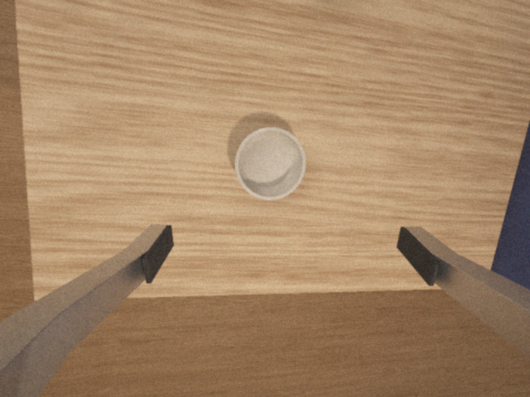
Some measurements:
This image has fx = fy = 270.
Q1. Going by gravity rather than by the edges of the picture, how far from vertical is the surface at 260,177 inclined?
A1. approximately 90°

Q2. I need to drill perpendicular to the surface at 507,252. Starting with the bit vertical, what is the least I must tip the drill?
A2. approximately 90°

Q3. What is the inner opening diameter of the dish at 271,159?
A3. approximately 0.086 m

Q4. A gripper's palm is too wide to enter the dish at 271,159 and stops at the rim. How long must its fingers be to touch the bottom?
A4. approximately 0.023 m

